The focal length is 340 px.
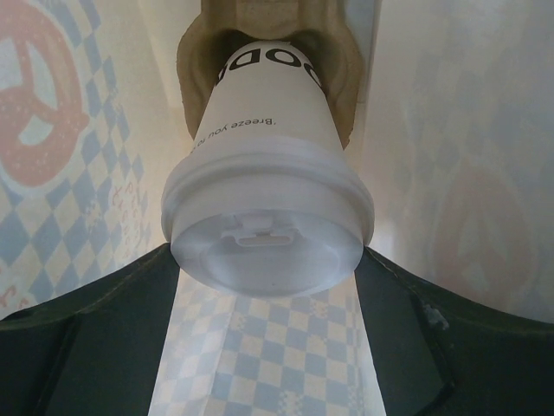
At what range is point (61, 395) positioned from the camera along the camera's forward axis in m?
0.067

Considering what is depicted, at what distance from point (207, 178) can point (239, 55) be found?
0.103 metres

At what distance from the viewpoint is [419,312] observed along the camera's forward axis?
0.275 ft

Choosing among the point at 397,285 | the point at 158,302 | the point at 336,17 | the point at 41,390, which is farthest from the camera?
the point at 336,17

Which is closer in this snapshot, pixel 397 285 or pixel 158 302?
pixel 397 285

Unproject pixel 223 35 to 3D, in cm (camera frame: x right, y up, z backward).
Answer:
(-2.6, 9.8, -18.8)

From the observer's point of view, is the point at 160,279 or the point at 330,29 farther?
the point at 330,29

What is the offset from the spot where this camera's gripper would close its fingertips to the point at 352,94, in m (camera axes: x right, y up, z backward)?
(0.050, 0.086, -0.050)

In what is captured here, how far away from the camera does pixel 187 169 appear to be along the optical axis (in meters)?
0.120

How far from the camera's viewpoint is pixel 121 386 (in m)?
0.090

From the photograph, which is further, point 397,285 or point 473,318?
point 397,285

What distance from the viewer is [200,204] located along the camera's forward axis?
0.383 ft

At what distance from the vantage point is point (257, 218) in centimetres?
11.3

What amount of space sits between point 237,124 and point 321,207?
4.7 cm

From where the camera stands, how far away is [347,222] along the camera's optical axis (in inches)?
4.74

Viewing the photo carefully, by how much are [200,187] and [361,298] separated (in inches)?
2.97

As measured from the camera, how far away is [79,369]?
70 mm

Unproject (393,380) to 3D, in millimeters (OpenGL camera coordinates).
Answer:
(37, -50, -101)

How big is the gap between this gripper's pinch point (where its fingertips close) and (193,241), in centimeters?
3.7

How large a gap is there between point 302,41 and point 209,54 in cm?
5.4

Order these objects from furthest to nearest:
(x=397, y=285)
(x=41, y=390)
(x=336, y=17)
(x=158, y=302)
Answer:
(x=336, y=17)
(x=158, y=302)
(x=397, y=285)
(x=41, y=390)

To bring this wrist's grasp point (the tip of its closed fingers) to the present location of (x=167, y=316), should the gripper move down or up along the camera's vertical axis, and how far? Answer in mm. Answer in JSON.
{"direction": "down", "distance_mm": 22}

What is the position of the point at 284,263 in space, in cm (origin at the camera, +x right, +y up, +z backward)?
(0.6, -2.1, -13.6)

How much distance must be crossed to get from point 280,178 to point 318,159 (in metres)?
0.014

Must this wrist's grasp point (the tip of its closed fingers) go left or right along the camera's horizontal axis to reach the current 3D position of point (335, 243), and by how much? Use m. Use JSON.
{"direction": "right", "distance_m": 0.025}

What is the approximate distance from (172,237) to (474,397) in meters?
0.103

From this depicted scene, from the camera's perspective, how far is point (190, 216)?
0.119 metres
